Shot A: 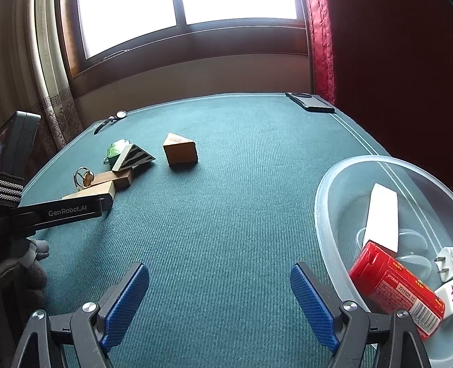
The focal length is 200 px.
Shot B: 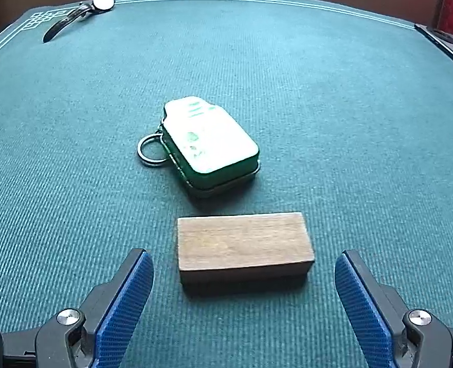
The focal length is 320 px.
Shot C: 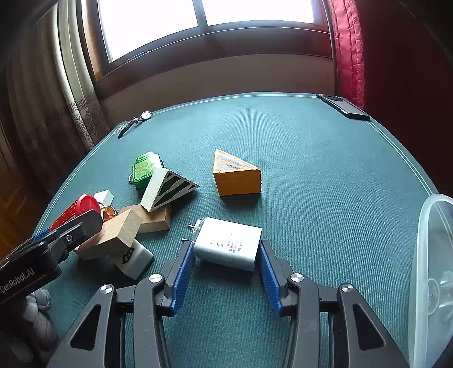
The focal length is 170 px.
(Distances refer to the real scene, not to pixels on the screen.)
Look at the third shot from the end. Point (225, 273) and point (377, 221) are 136 mm apart.
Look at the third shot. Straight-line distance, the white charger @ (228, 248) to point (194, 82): 659 mm.
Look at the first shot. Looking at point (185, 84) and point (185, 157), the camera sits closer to point (185, 157).
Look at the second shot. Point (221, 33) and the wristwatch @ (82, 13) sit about 190 mm from each other.
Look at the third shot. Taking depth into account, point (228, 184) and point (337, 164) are 139 mm apart.
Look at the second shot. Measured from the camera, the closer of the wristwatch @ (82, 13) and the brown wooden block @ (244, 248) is the brown wooden block.
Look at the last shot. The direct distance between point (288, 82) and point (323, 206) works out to 583 mm.
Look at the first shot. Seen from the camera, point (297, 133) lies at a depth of 320 mm.
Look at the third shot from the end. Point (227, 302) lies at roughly 122 mm from the camera.
